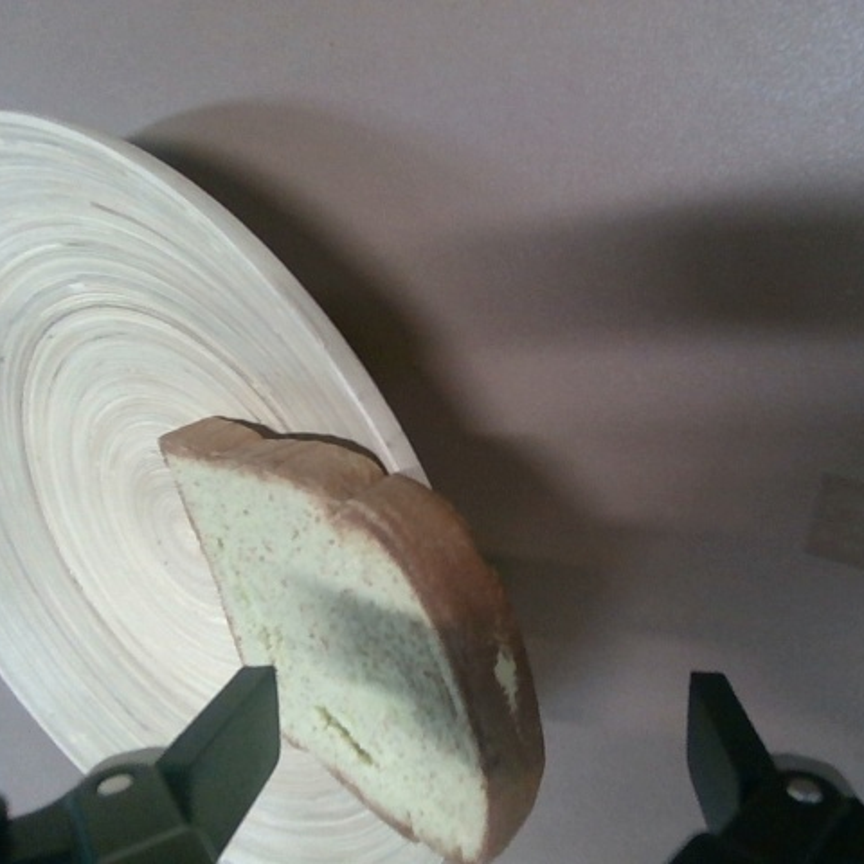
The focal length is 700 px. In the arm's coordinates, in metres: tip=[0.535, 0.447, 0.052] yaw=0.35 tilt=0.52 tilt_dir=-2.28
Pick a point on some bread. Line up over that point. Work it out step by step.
Bread: pixel (353, 614)
Where the gripper would land: (489, 688)
Error right in the image ≈ -0.035 m
Error up in the image ≈ 0.013 m
Image right, in the arm's axes = (cos(yaw), sin(yaw)) = (cos(0.35), sin(0.35)) = (0.939, 0.343)
Image up, in the arm's axes = (-sin(yaw), cos(yaw)) = (-0.343, 0.939)
Move = error right × image right + error up × image up = -0.035 × (0.939, 0.343) + 0.013 × (-0.343, 0.939) = (-0.037, 0.000) m
New position = tip + move = (0.535, 0.447) + (-0.037, 0.000) = (0.498, 0.447) m
Distance to move = √((-0.037)² + 0.000²) = 0.037 m
Lined up before the move (within 0.02 m)? 0.037 ≥ 0.02, so no
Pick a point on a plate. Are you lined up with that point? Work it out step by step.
Plate: pixel (81, 360)
Where the gripper would land: (489, 688)
Error right in the image ≈ -0.190 m
Error up in the image ≈ 0.050 m
Image right, in the arm's axes = (cos(yaw), sin(yaw)) = (cos(0.35), sin(0.35)) = (0.939, 0.343)
Image up, in the arm's axes = (-sin(yaw), cos(yaw)) = (-0.343, 0.939)
Move = error right × image right + error up × image up = -0.190 × (0.939, 0.343) + 0.050 × (-0.343, 0.939) = (-0.196, -0.018) m
New position = tip + move = (0.535, 0.447) + (-0.196, -0.018) = (0.339, 0.429) m
Distance to move = √((-0.196)² + (-0.018)²) = 0.197 m
Lined up (within 0.02 m)? 0.197 ≥ 0.02, so no
